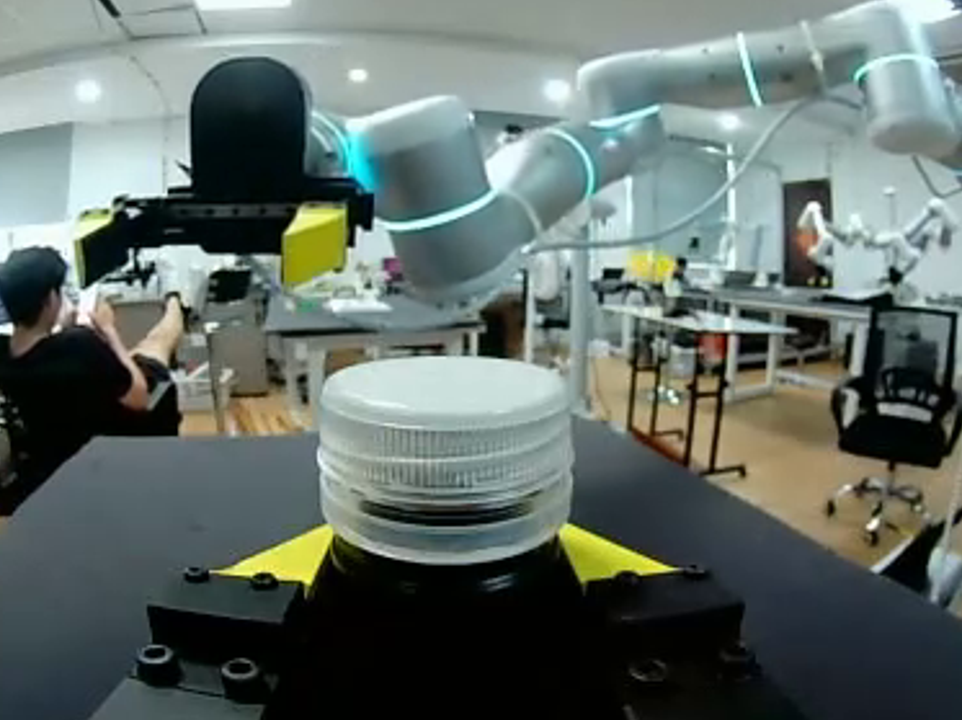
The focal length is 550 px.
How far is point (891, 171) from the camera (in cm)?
363.8
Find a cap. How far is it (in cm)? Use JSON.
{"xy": [442, 455], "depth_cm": 7.9}
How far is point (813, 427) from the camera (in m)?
2.919
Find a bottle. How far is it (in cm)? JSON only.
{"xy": [447, 713], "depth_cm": 7.3}
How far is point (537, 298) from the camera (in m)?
3.812
